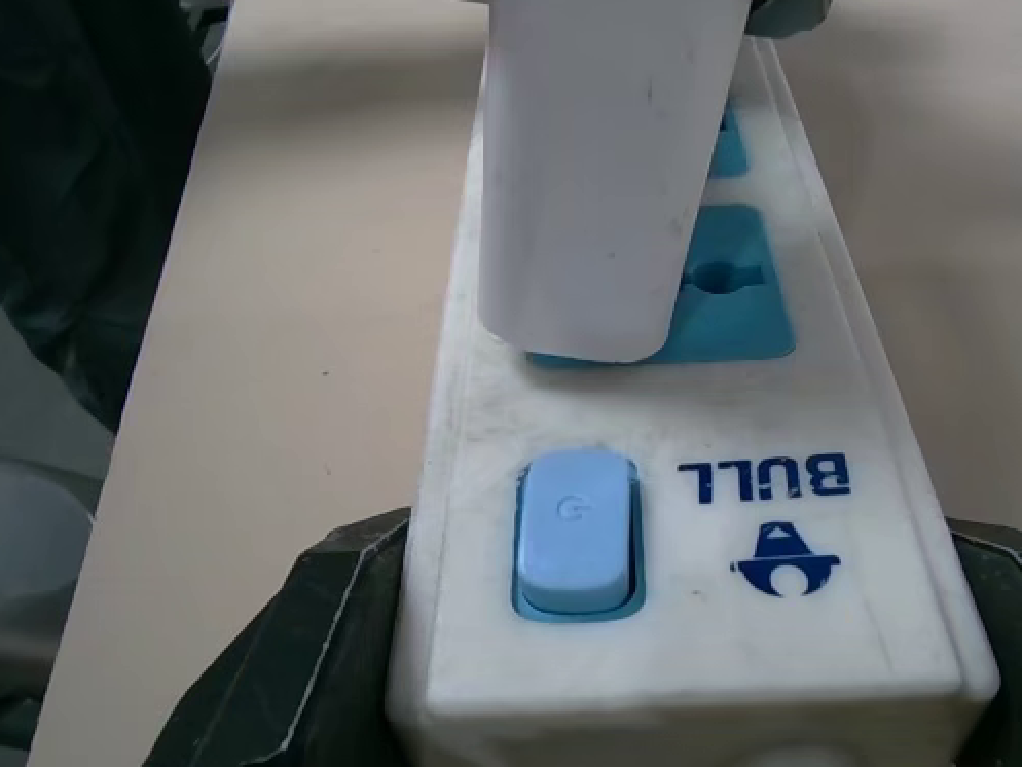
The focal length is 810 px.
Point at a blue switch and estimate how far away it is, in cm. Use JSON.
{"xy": [576, 498], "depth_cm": 8.1}
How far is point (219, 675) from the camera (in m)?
0.063
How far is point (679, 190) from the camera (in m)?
0.082
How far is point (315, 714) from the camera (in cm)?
6.1
